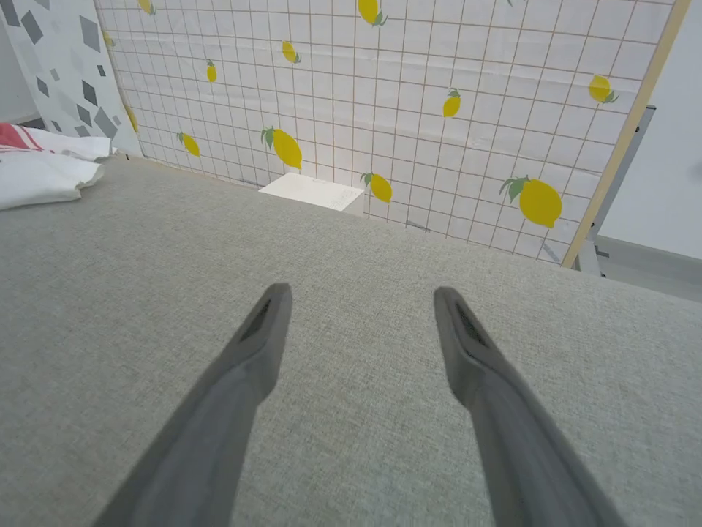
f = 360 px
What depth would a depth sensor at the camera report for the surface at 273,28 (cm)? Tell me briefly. About 74.0 centimeters.
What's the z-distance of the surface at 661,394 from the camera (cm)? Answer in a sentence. Its depth is about 17.2 centimeters.
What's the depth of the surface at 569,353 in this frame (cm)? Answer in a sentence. The camera is 19.2 centimeters from the surface at 569,353.
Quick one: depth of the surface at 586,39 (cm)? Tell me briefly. Approximately 53.8 centimeters.
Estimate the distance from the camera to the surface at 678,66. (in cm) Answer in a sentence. Its depth is about 63.0 centimeters.
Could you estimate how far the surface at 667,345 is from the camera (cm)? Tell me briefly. Around 20.1 centimeters.
